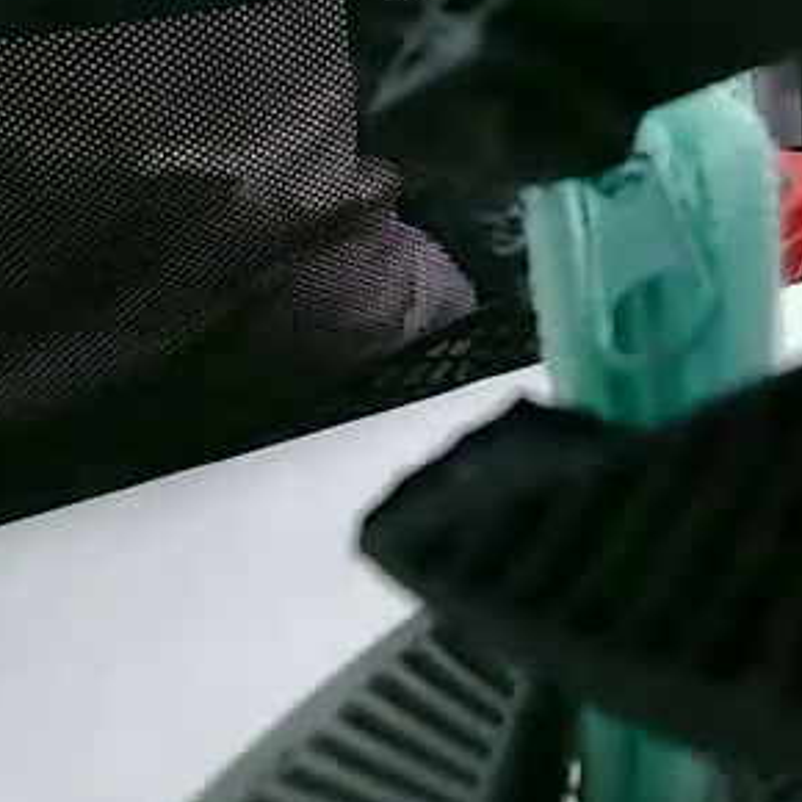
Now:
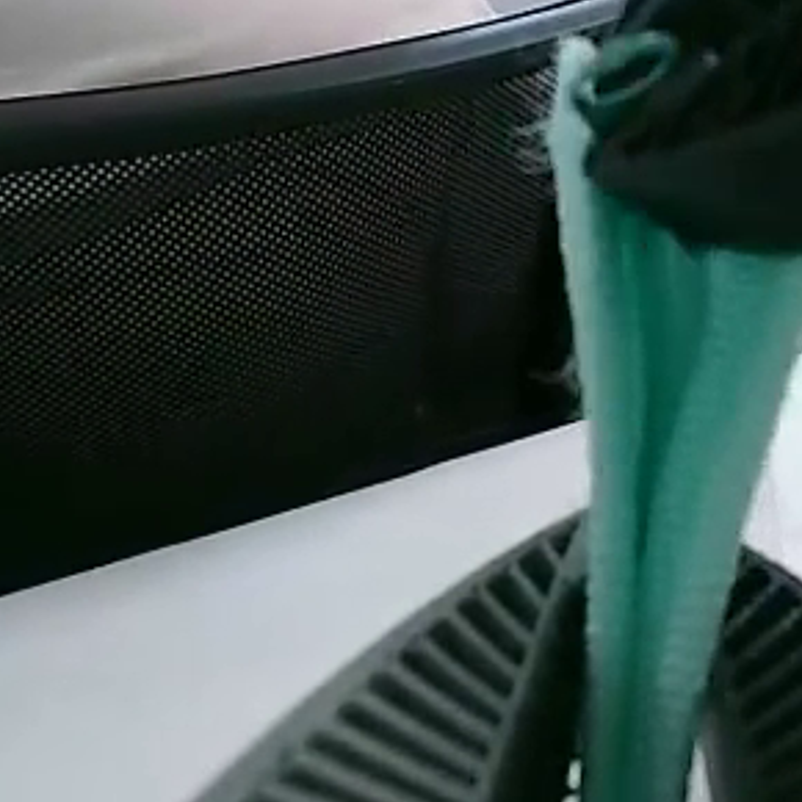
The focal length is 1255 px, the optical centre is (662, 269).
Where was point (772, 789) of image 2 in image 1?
on the gripper
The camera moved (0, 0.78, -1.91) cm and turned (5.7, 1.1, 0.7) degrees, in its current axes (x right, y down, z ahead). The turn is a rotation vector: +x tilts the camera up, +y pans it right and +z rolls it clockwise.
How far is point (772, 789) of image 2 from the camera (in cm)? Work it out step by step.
Match in image 1: it moves with the camera, so can't triangulate
Depth ≈ 9.3 cm
